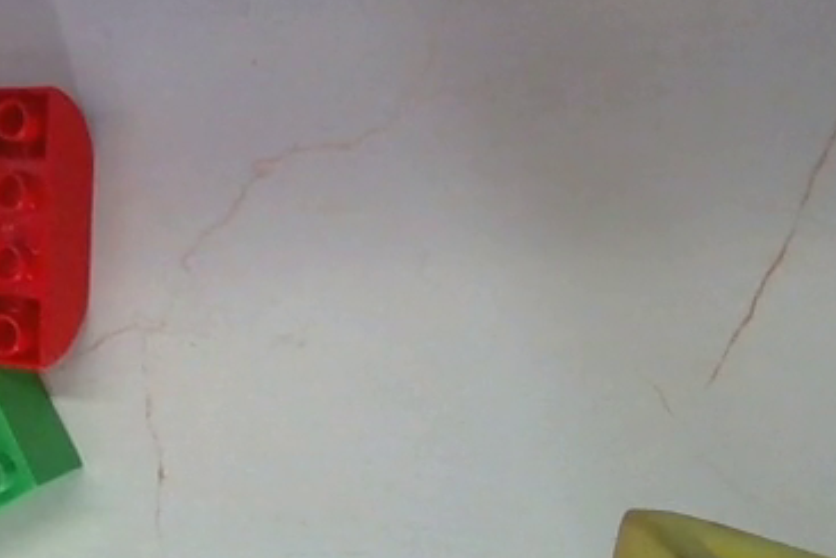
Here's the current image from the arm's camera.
**Which way should I slide the crop box to centre the red lego @ (14, 158), right or left?
[a] right
[b] left**
b

**For a grab at the centre of this view, which way would the grab be too far relative to the red lego @ (14, 158), right or left?
[a] right
[b] left**
a

